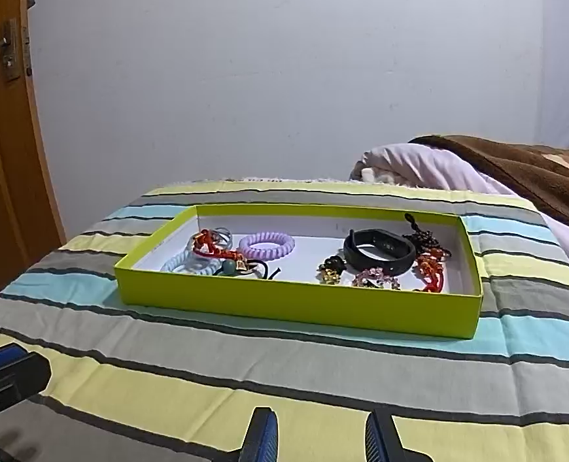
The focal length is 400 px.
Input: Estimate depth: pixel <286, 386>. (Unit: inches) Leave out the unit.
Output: 8.6
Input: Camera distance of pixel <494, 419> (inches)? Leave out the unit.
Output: 7.0
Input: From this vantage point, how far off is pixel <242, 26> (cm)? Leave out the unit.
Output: 129.5
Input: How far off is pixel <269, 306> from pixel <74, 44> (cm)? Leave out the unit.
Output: 139.1
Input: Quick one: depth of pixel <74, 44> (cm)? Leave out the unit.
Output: 118.7
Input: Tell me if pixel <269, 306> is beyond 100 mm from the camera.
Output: yes
